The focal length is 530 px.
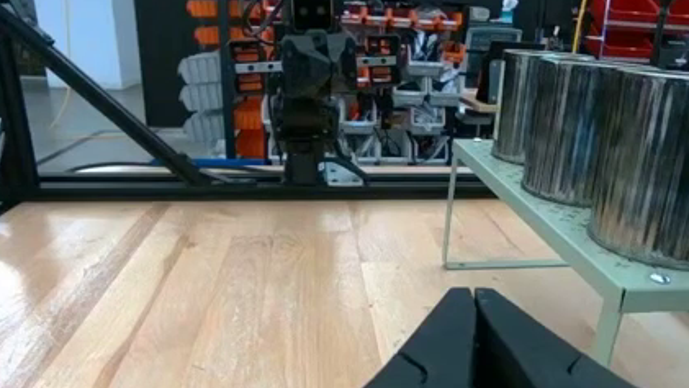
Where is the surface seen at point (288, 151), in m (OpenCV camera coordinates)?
(-0.073, -0.058, 0.753)

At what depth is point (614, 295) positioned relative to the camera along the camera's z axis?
218 millimetres

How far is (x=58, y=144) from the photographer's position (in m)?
3.556

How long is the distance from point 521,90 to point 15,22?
0.594m

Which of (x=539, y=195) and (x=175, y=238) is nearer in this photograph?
(x=539, y=195)

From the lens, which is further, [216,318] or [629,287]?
[216,318]

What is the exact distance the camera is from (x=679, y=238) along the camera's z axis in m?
0.230

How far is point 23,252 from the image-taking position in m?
0.589

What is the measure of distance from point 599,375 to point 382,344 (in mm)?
369

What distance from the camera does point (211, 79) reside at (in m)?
2.766

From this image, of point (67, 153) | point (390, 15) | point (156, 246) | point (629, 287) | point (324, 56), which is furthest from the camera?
point (67, 153)

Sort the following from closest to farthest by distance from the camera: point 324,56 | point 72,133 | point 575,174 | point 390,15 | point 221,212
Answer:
point 575,174
point 324,56
point 221,212
point 390,15
point 72,133

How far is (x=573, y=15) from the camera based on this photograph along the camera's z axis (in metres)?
4.300

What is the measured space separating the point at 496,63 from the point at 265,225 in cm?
189.8

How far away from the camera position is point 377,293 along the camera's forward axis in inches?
19.72

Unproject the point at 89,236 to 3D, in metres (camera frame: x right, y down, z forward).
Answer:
(-0.282, 0.049, 0.634)

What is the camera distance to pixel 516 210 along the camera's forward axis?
1.116ft

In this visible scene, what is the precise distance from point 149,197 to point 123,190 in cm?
3.4

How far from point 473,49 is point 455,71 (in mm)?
271

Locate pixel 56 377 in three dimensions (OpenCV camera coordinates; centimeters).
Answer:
(-19.7, 12.8, 39.0)

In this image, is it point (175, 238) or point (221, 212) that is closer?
point (175, 238)

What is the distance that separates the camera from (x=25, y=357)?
41.3 cm

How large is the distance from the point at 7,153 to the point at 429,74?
6.096 ft
